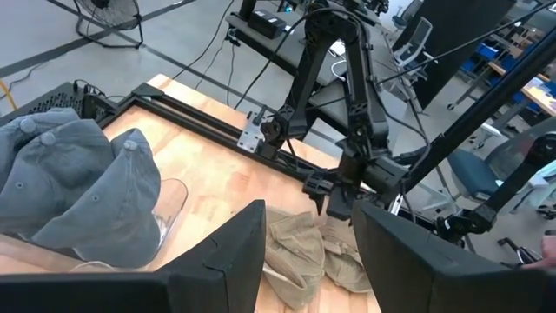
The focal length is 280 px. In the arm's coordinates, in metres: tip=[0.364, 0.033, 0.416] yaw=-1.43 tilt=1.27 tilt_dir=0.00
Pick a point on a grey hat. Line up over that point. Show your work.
Grey hat: pixel (28, 126)
Where the gripper would land: below the picture
Error right in the picture: about -0.242 m
Error up in the picture: about 0.205 m
Picture right, in the arm's axes = (cos(yaw), sin(yaw)) = (cos(-1.43), sin(-1.43)) = (0.140, -0.990)
Picture up, in the arm's axes = (-sin(yaw), cos(yaw)) = (0.990, 0.140)
Move = error right * picture right + error up * picture up = -0.242 * (0.140, -0.990) + 0.205 * (0.990, 0.140) = (0.169, 0.268) m
Goal = tip + move = (0.364, 0.033) + (0.169, 0.268) = (0.533, 0.301) m
Length of the move = sqrt(0.169^2 + 0.268^2) = 0.317 m
Lined up to begin with (within 0.02 m)? 0.317 >= 0.02, so no
